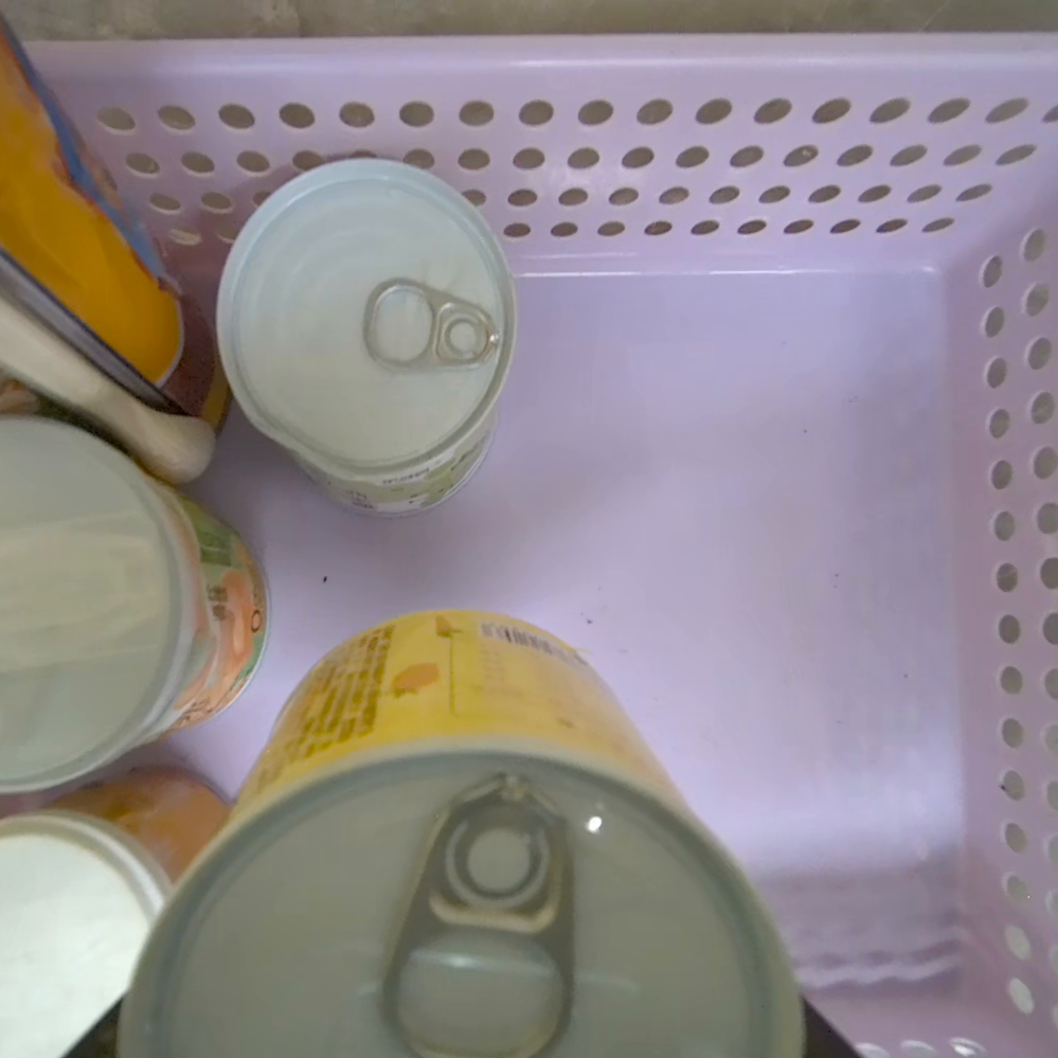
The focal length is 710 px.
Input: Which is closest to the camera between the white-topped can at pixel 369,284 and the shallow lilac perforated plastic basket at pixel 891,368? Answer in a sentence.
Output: The white-topped can is in front.
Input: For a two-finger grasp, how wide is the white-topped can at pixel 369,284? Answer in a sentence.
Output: I'd estimate 78 mm.
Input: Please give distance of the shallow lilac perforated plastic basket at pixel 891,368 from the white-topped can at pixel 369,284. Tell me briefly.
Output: Around 182 mm.
